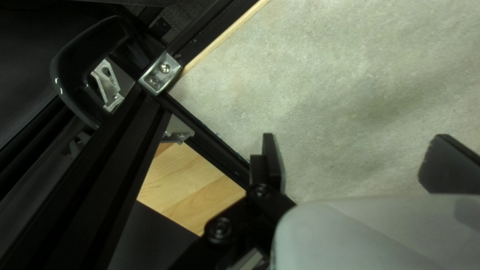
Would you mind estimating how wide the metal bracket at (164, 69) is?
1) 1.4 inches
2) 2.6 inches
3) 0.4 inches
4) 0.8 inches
4) 0.8 inches
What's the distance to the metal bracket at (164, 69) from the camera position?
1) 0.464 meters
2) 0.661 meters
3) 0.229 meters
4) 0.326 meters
3) 0.229 meters
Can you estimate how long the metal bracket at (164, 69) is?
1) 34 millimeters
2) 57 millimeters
1) 34 millimeters
